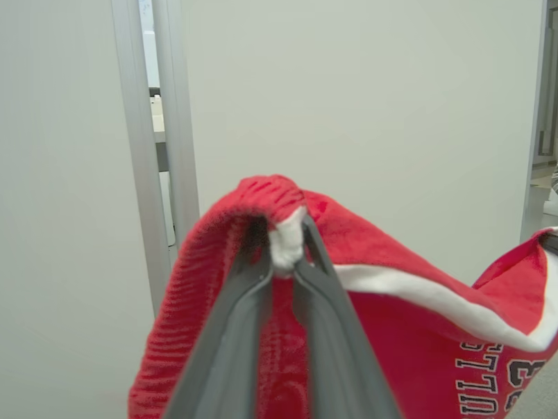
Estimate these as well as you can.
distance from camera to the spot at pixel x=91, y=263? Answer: 43.5 cm from the camera.
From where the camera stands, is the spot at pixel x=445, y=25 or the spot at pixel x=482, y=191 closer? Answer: That's the spot at pixel x=445, y=25.
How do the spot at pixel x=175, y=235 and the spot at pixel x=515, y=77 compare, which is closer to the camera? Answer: Looks like the spot at pixel x=175, y=235.
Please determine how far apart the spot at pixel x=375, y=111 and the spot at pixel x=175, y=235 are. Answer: Approximately 41.1 cm.
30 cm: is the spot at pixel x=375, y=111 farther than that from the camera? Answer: yes
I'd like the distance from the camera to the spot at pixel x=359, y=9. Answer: I'd estimate 56.1 cm.
